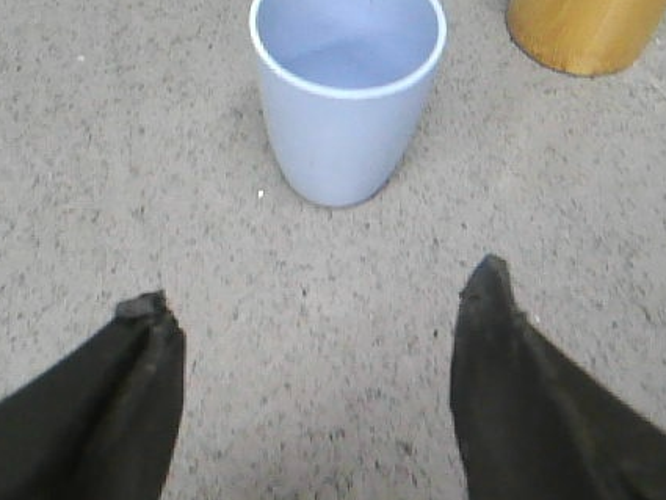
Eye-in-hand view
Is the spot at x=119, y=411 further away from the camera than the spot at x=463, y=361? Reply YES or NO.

NO.

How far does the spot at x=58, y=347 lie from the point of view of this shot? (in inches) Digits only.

13.4

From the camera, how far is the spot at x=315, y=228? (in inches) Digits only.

14.7

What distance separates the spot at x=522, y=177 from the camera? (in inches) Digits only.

15.4

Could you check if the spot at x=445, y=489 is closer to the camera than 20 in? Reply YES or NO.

YES.

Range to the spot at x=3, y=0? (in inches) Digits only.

17.1

